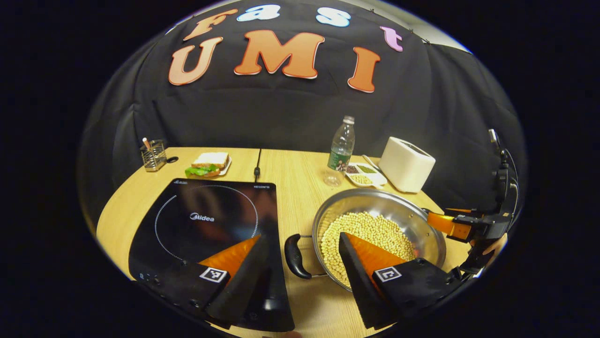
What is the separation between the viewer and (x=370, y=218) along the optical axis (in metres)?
0.295

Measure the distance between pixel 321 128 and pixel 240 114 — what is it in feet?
1.206

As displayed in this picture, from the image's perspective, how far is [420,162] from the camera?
1.185ft

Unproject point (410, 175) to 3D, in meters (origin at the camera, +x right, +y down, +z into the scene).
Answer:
(0.373, 0.020, 0.403)

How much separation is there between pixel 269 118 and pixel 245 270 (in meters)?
0.632

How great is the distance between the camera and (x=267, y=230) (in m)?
0.215

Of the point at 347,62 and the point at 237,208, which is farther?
the point at 347,62

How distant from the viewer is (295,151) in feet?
2.204

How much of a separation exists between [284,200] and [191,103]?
2.153 ft

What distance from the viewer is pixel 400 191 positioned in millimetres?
461

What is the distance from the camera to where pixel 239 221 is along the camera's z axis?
21.9 centimetres

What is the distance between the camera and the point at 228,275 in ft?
0.206

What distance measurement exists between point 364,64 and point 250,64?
47.9 centimetres

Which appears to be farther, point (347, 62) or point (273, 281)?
point (347, 62)

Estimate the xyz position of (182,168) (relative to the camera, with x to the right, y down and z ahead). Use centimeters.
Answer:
(-41.3, -0.9, 41.0)

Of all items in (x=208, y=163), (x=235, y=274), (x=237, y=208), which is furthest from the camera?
(x=208, y=163)

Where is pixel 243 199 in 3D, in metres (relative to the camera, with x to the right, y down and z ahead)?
(-0.108, 0.063, 0.272)

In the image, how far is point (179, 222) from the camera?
176 millimetres

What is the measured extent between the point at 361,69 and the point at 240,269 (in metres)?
0.742

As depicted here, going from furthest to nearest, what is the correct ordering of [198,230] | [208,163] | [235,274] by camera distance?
[208,163]
[198,230]
[235,274]

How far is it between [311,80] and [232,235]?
0.629 metres

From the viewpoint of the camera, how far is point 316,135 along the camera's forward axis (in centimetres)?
65.9

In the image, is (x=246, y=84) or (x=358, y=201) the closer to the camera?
(x=358, y=201)
